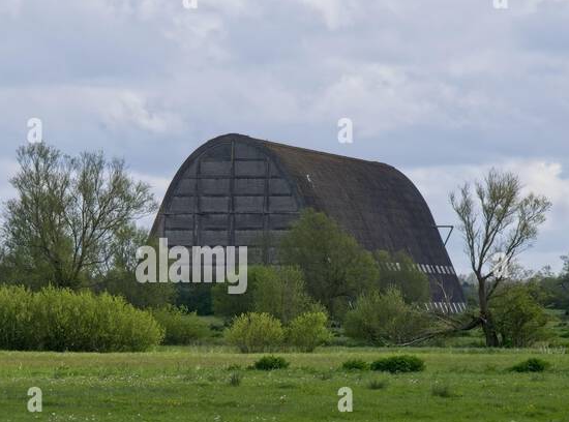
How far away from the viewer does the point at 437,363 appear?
5260cm

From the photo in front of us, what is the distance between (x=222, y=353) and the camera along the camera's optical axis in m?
70.2

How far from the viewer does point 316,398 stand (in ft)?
105

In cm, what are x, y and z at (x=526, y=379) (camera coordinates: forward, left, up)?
(4162, -778, -544)

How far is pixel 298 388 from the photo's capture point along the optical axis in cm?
3565

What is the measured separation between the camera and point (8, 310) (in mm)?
76626

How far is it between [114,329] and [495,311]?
22.8 metres

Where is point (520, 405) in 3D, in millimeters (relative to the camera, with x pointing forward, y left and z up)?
(30478, -5588, -4623)

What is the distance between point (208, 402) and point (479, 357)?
102 ft

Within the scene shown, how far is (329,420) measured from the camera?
26359mm

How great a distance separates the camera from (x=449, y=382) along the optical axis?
39614 millimetres

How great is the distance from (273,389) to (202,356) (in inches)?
1217

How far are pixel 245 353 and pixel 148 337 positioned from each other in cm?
779

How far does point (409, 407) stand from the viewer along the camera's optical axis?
29.7 m

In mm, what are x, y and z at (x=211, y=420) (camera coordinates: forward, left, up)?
(26212, 1501, -4331)

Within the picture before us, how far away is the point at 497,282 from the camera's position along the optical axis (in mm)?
77908
